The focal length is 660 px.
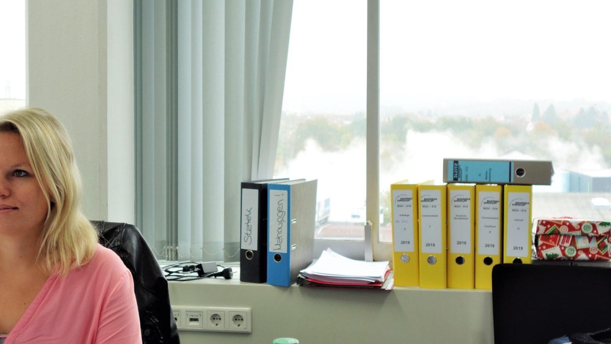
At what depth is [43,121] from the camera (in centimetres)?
139

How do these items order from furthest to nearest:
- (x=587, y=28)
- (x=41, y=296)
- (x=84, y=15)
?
(x=587, y=28) > (x=84, y=15) > (x=41, y=296)

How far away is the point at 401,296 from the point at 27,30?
1.42 m

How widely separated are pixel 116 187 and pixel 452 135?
1.18m

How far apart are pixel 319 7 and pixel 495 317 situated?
1206mm

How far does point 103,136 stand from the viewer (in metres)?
2.00

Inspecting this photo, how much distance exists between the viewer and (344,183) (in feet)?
7.97

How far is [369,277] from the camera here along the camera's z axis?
2.02 metres

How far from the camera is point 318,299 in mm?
2063

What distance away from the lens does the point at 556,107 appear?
238 cm

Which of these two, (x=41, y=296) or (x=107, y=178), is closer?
(x=41, y=296)

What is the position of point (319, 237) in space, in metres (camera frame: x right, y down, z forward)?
(0.05, 0.24, 2.44)

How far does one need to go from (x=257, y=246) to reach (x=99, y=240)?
2.12 feet

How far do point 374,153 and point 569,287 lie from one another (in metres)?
0.77

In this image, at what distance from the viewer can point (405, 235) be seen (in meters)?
2.07

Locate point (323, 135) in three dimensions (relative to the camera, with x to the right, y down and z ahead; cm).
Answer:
(6, -14, 242)

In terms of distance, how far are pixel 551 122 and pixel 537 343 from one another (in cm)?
82

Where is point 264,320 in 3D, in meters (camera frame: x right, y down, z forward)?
(-0.13, 0.46, 2.07)

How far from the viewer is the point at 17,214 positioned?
1.32m

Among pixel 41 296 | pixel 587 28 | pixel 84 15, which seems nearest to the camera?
pixel 41 296

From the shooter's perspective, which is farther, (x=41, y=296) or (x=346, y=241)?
(x=346, y=241)

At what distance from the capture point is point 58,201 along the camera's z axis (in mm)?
1369
